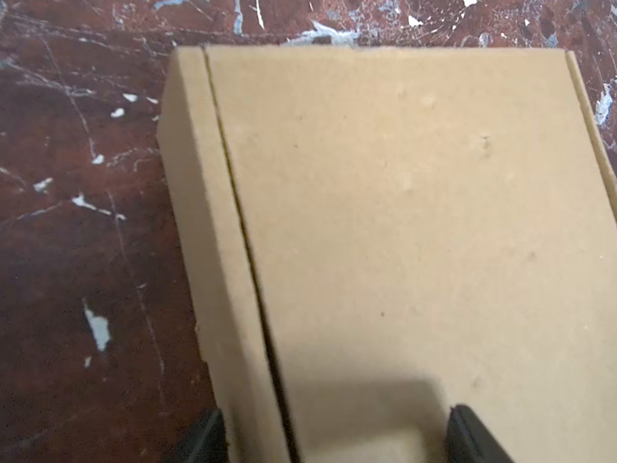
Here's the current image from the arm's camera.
in-plane offset from the gripper axis to the cardboard box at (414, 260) ... 2 centimeters to the right, 3 centimeters up
the cardboard box along-axis offset from the jaw tips ... 2 centimeters
